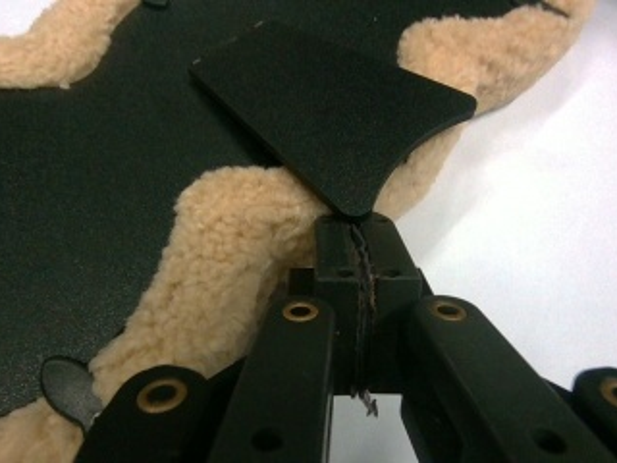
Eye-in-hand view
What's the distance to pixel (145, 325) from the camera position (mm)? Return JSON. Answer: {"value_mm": 84}
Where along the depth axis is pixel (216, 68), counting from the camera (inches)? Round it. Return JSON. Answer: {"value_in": 5}
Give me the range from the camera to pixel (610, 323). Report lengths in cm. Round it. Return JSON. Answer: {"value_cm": 12}
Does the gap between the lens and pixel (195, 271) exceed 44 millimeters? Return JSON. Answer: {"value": true}
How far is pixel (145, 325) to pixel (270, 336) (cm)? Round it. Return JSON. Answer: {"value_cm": 3}
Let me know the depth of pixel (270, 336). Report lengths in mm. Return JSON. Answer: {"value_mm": 65}
